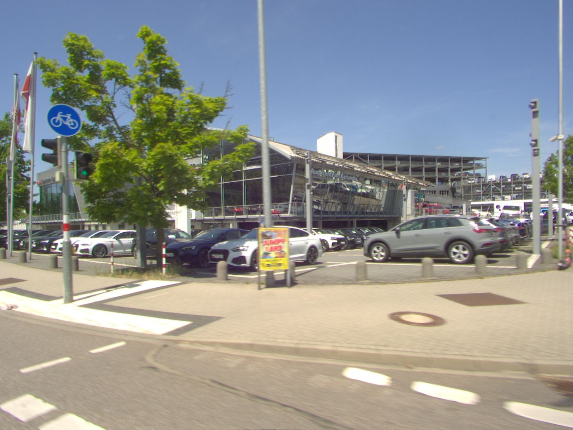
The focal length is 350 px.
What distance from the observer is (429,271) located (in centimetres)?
838

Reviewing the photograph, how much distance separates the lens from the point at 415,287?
7640 millimetres

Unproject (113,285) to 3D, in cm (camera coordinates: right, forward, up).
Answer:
(-415, 819, -162)

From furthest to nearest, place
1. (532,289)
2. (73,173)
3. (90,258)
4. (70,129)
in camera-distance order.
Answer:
(90,258)
(73,173)
(532,289)
(70,129)

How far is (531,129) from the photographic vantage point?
47.7 ft

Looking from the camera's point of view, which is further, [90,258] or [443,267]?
[90,258]

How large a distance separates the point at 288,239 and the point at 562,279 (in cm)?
670

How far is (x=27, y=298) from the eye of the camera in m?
7.03

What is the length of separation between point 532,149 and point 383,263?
767 cm

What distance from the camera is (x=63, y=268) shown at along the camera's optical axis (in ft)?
38.3

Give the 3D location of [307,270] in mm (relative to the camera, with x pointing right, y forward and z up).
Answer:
(640, 10935, -1658)

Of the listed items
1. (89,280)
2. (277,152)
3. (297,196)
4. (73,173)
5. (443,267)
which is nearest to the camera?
(89,280)

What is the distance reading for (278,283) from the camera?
795cm

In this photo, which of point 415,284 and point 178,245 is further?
point 178,245

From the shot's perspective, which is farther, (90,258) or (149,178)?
(90,258)

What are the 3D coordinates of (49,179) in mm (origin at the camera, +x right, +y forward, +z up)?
(-43707, 62952, 6272)

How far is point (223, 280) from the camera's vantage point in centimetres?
830

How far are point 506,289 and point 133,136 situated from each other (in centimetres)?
892

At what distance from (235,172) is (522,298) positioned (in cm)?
734

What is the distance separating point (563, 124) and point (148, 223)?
1348 centimetres

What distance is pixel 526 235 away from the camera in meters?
19.7

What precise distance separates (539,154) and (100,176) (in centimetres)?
1592

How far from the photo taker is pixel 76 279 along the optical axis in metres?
9.09
